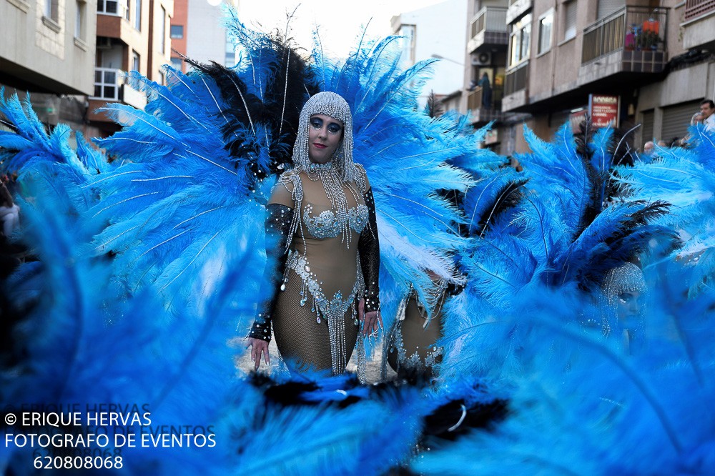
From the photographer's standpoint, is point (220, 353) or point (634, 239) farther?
point (634, 239)

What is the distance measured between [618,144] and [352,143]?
282 centimetres

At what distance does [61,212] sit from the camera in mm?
785

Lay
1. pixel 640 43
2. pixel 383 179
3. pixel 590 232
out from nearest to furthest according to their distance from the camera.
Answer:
pixel 590 232 → pixel 383 179 → pixel 640 43

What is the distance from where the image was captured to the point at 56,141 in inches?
185

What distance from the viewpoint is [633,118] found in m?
16.8

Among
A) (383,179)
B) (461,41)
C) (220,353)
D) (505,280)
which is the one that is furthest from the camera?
(461,41)

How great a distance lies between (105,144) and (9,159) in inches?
44.6

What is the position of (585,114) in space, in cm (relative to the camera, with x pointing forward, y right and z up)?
(620, 182, 98)

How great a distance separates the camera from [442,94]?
4169 centimetres

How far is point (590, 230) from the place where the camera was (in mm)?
2785

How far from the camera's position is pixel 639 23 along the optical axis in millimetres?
15883

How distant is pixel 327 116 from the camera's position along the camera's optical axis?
3.06 m

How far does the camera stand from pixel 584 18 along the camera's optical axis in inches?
737

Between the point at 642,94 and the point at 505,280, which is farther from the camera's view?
the point at 642,94

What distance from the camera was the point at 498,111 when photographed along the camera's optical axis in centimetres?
2933

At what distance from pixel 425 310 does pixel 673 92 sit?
1242 centimetres

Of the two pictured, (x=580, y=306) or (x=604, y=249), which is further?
(x=604, y=249)

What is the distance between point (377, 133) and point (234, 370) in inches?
117

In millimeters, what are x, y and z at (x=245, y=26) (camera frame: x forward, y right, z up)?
(3617, -519, 984)

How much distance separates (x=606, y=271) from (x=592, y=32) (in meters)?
16.5

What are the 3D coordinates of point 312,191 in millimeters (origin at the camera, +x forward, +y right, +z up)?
(2986, -174, 179)

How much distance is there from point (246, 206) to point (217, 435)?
267 centimetres
